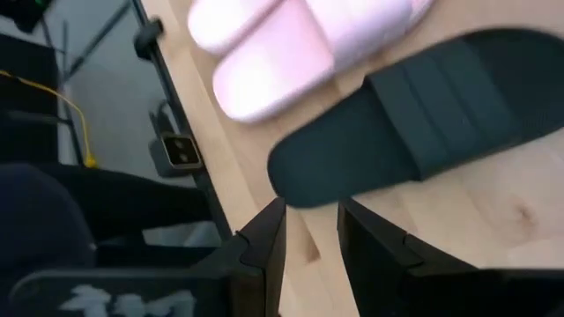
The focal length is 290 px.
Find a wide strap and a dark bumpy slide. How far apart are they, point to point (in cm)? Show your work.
Wide strap: at (455, 122), depth ≈ 18.2 cm
Dark bumpy slide: at (467, 100), depth ≈ 18.1 cm
Difference across the image ≈ 1.6 cm
Depth difference = 18.2 - 18.1 = 0.1 cm
Distance = sqrt(difference across the image^2 + depth difference^2) = sqrt(1.6^2 + 0.1^2) = 1.6 cm
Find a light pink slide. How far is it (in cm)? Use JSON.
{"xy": [263, 80], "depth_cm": 28.2}
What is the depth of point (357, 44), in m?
0.232
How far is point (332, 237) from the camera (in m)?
0.282
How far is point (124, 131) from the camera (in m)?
1.679
